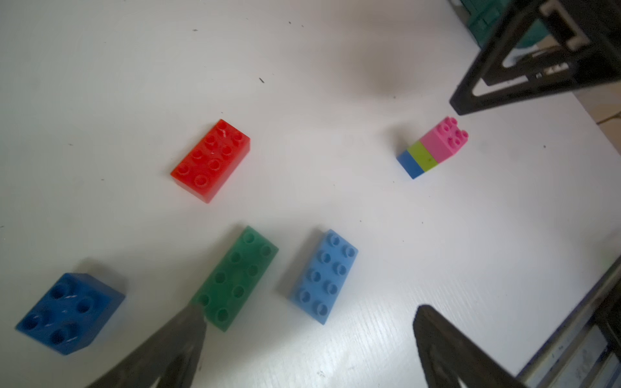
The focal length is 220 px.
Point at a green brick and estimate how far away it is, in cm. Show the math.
Pixel: (223, 294)
Edges: (217, 264), (252, 291)
Apparent span = sqrt((252 - 217)**2 + (291 - 264)**2) = 44 px
True span ~ 3.0 cm
Distance from the camera = focal length * true span / apparent span = 220 * 3.0 / 44 = 15.0 cm
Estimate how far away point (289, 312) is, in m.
0.178
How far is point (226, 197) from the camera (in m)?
0.192
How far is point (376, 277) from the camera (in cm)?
20.7
